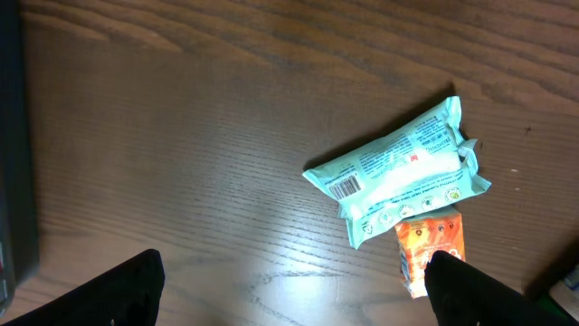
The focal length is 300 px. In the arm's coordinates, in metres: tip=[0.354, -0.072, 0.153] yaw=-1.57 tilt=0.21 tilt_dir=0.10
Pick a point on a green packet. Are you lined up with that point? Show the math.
Green packet: at (407, 175)
Going straight down, the gripper lands at: (294, 155)
Offset right in the image ≈ 0.089 m
Offset up in the image ≈ -0.008 m
Image right, in the arm's axes = (cos(yaw), sin(yaw)) = (cos(-1.57), sin(-1.57)) = (0.001, -1.000)
Image up, in the arm's axes = (-sin(yaw), cos(yaw)) = (1.000, 0.001)
Move = offset right * image right + offset up * image up = 0.089 * (0.001, -1.000) + (-0.008) * (1.000, 0.001) = (-0.008, -0.089) m
Goal = tip + move = (0.354, -0.072) + (-0.008, -0.089) = (0.346, -0.161) m
Distance to move = sqrt((-0.008)^2 + (-0.089)^2) = 0.089 m
Lined up (within 0.02 m)? 0.089 >= 0.02, so no
